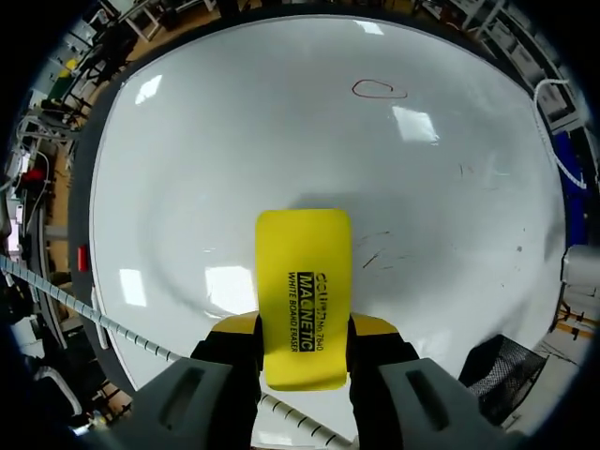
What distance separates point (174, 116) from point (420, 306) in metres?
0.294

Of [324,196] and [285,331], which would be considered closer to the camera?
[285,331]

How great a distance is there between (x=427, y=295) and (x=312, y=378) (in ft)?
0.376

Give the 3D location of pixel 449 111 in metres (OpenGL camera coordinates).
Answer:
(0.150, 0.123, -0.136)

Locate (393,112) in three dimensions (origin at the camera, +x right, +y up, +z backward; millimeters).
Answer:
(77, 102, -139)

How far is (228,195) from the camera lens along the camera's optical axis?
14.3 centimetres

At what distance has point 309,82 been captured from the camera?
142 mm

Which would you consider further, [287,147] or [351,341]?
[287,147]

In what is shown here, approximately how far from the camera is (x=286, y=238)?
91 millimetres

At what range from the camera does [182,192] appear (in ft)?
0.473

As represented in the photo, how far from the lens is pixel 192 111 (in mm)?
146

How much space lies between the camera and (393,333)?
7.3 centimetres

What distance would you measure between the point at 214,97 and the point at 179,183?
0.091 m

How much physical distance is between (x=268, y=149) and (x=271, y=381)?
156 millimetres

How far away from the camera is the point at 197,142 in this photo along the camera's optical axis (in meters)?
0.145

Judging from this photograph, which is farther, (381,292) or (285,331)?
(381,292)

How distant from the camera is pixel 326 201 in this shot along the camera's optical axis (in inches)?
5.51

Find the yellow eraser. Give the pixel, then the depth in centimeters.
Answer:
(304, 290), 8.7 centimeters
